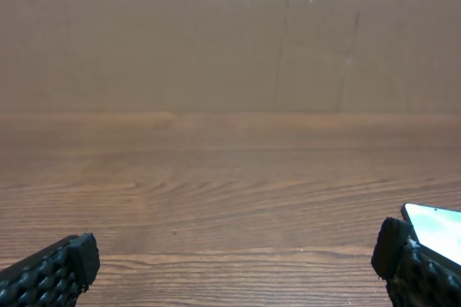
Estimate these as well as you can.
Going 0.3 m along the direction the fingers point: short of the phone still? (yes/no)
No.
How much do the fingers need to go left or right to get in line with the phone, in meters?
right by 0.254
